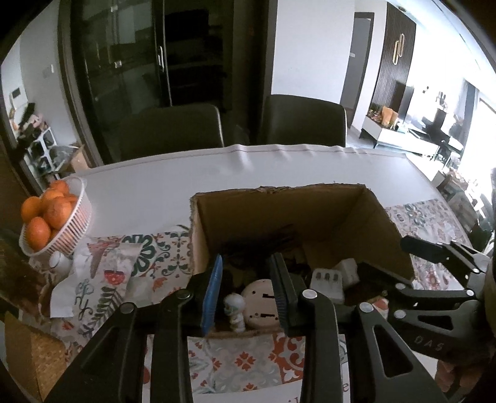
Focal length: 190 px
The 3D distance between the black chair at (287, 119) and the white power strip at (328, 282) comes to 0.658 m.
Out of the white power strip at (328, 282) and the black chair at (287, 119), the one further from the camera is the black chair.
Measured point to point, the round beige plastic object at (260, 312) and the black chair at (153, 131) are 0.596 m apart.
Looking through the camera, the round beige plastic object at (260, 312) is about 0.211 m away.
